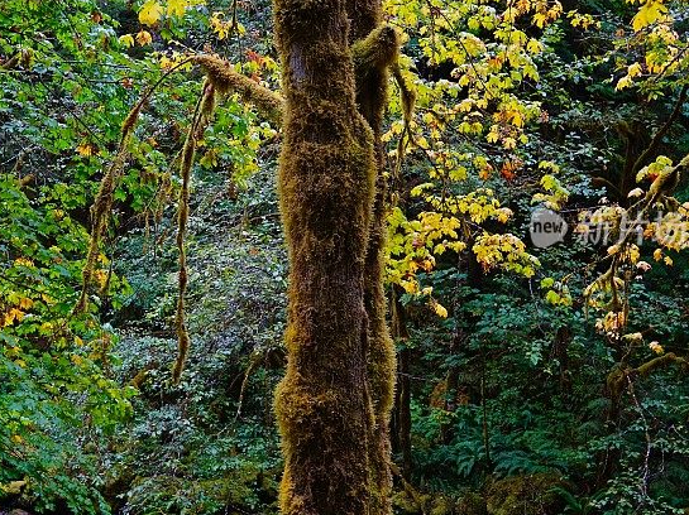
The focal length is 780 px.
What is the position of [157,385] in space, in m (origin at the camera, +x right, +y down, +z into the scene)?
(-2.14, 1.46, 8.83)

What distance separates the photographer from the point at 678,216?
6.09 metres

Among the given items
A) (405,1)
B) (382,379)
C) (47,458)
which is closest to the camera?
(382,379)

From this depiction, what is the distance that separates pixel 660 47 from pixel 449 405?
7407 mm

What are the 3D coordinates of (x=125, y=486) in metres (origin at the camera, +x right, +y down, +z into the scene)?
(-2.88, 3.01, 10.18)

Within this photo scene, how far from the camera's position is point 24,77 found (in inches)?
212

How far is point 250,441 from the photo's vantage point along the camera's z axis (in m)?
9.00

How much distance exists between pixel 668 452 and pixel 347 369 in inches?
344

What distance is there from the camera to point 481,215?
753cm

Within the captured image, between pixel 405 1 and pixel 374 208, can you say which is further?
pixel 405 1

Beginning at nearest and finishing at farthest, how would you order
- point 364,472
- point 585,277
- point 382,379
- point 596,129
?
point 364,472
point 382,379
point 585,277
point 596,129

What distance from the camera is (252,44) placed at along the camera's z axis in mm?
9582

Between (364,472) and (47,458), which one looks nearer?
(364,472)

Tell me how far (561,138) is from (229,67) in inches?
405

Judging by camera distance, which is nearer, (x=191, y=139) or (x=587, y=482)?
(x=191, y=139)

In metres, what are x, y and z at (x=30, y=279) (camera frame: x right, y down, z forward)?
(-2.17, 0.15, 5.26)

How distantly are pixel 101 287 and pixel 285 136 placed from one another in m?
3.27

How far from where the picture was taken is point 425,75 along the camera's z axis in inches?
552

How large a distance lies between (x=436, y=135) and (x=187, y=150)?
13.4ft

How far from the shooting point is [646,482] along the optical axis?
9.78m

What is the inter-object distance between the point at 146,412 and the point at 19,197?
175 inches

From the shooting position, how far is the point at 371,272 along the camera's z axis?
9.90 ft

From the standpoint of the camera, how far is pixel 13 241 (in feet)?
17.2
